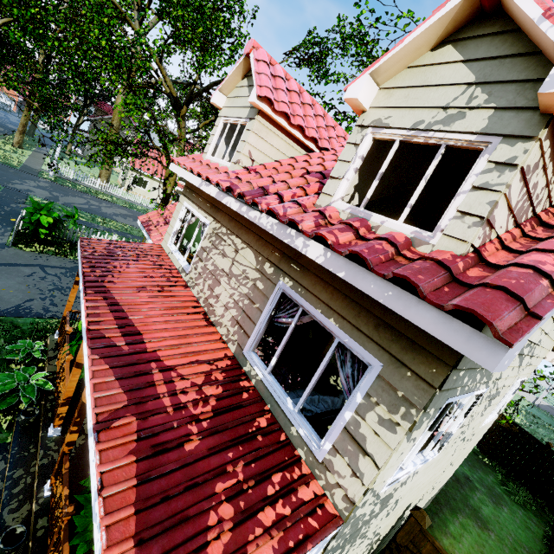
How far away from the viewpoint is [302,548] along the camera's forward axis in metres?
2.54

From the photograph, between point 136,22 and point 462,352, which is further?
point 136,22

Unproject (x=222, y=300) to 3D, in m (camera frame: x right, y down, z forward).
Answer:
(-1.08, 0.47, 5.42)

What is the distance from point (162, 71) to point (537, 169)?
15377 mm

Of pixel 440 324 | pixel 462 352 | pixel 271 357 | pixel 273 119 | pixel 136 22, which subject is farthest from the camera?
pixel 136 22

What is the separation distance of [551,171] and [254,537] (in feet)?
15.2

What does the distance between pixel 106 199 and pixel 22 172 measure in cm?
633

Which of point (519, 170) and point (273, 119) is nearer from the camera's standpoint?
point (519, 170)

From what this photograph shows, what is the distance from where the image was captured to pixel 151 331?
471 centimetres

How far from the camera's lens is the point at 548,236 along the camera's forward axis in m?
2.83

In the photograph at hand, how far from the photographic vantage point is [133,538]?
227cm

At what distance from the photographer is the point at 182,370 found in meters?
4.13

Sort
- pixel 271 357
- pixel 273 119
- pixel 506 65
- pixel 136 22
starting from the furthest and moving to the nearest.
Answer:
pixel 136 22 → pixel 273 119 → pixel 271 357 → pixel 506 65

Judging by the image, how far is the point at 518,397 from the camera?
31641mm

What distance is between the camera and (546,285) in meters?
2.23

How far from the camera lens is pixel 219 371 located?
14.1ft

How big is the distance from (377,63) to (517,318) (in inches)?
131

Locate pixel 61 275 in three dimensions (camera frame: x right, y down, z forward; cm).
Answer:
(-911, -5, 1173)

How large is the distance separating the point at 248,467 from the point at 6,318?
958cm

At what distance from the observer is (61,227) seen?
1438 centimetres

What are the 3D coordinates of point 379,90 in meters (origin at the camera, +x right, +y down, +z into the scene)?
(1.37, -2.49, 3.70)

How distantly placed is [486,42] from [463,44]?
239mm

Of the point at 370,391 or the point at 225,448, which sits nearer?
the point at 370,391
